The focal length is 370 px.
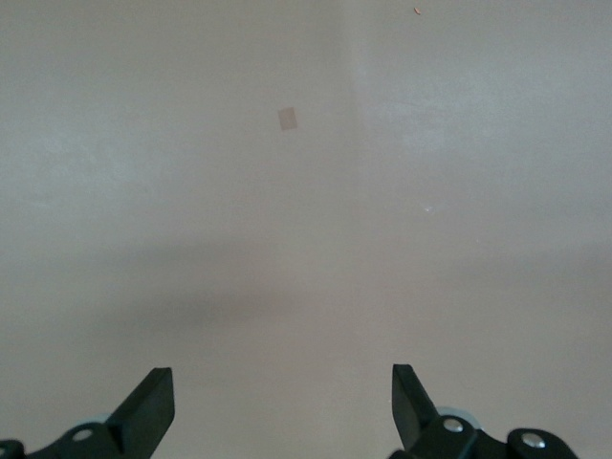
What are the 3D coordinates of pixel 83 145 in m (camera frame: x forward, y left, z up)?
(0.538, 0.330, 0.129)

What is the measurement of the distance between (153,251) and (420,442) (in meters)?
0.535

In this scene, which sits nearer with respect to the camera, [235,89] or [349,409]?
[235,89]

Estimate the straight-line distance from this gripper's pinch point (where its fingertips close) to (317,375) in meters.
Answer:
0.466

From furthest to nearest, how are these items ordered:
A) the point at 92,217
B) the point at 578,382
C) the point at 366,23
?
the point at 578,382
the point at 92,217
the point at 366,23

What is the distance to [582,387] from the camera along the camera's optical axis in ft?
1.960

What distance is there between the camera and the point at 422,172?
54.2 cm

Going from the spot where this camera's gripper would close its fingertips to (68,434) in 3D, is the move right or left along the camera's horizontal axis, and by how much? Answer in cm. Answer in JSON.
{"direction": "left", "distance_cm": 5.8}

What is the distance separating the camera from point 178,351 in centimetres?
59.2

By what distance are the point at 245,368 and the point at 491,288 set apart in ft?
1.339

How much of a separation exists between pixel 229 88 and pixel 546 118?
0.456 meters

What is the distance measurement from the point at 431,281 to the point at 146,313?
44.8 centimetres

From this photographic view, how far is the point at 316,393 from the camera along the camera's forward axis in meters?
0.604

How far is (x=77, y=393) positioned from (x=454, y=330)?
62.1 cm

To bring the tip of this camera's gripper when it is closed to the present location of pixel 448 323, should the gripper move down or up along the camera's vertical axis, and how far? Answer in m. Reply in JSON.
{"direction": "down", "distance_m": 0.080}

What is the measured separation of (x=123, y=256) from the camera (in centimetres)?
56.6

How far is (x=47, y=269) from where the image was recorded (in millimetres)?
569

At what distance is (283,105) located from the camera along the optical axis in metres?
0.527

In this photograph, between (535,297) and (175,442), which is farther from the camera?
(175,442)

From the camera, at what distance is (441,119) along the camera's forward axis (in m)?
0.529

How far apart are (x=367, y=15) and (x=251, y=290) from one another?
428 mm

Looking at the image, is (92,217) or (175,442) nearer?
(92,217)

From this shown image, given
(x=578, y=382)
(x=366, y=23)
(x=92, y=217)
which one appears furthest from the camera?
(x=578, y=382)

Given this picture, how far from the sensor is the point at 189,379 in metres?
0.600

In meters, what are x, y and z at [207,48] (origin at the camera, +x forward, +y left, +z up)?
(0.514, 0.141, 0.259)

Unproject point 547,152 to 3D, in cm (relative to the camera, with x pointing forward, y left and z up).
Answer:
(53.5, -34.8, 11.8)

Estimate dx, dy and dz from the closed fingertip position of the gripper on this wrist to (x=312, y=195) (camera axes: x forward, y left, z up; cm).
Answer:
(38.5, -1.5, 11.9)
